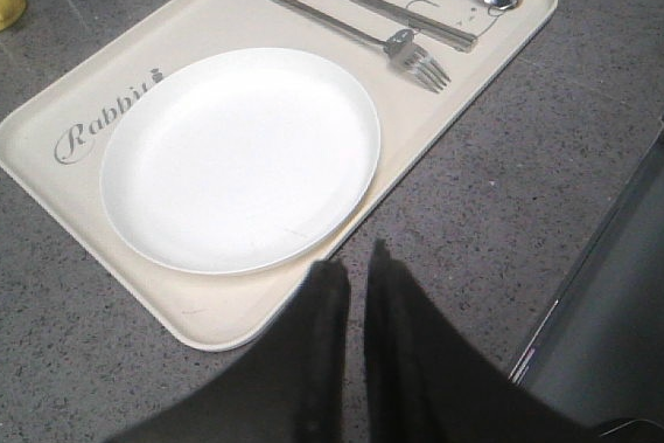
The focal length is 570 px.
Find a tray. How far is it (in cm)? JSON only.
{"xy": [50, 143], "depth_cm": 41.8}
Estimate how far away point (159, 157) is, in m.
0.398
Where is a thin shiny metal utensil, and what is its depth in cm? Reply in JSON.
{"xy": [406, 55], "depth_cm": 43.7}
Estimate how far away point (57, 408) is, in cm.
30.8
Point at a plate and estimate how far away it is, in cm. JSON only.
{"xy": [245, 157], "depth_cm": 39.1}
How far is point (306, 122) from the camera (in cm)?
40.3
